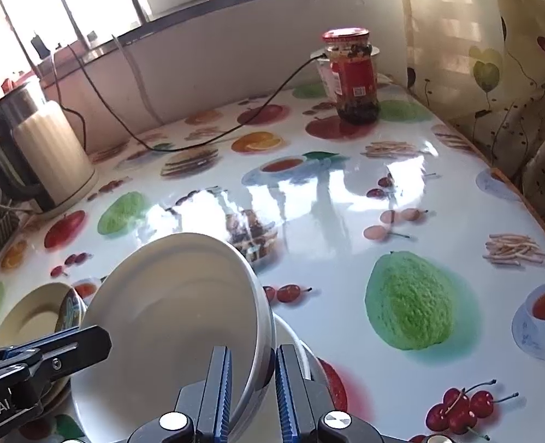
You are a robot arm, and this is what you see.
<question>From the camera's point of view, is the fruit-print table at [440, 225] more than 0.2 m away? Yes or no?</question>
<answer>Yes</answer>
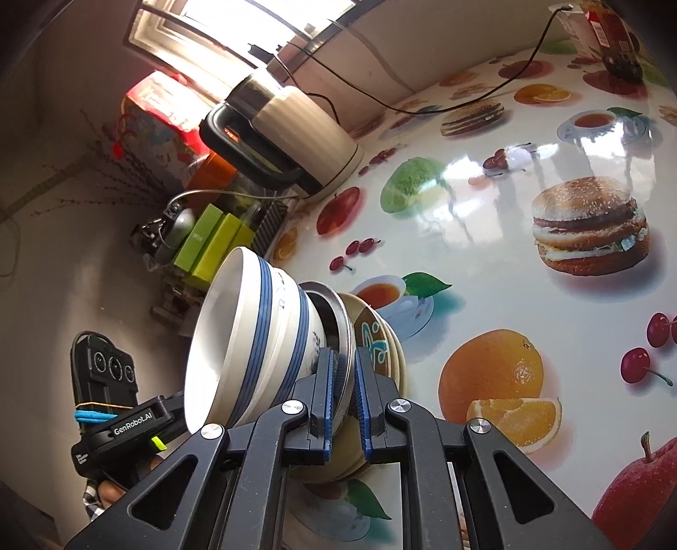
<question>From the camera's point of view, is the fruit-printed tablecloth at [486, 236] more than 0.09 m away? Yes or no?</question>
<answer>Yes</answer>
